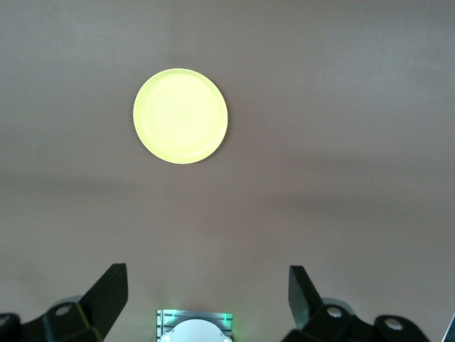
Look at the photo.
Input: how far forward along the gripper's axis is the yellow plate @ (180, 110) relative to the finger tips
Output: Around 40.1cm to go.
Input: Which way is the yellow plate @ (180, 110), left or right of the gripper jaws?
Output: My answer: left.
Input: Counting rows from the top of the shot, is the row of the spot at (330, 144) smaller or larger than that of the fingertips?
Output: The row number is smaller for the spot at (330, 144).
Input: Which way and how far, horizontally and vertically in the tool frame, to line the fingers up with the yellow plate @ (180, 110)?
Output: It's 8.1cm left and 13.6cm up.
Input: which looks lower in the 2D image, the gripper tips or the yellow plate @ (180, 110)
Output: The gripper tips are lower in the 2D image.
